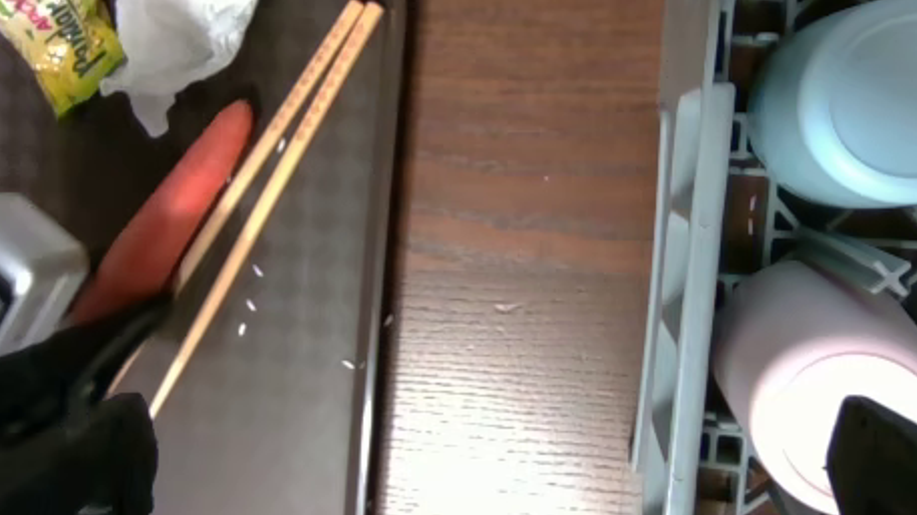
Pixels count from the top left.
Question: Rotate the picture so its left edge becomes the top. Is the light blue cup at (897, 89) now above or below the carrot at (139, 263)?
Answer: Below.

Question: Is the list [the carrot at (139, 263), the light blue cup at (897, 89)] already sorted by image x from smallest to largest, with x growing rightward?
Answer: Yes.

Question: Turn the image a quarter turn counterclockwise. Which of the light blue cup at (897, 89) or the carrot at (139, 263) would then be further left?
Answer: The light blue cup.

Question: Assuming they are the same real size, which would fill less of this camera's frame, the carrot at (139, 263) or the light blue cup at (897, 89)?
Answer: The carrot.

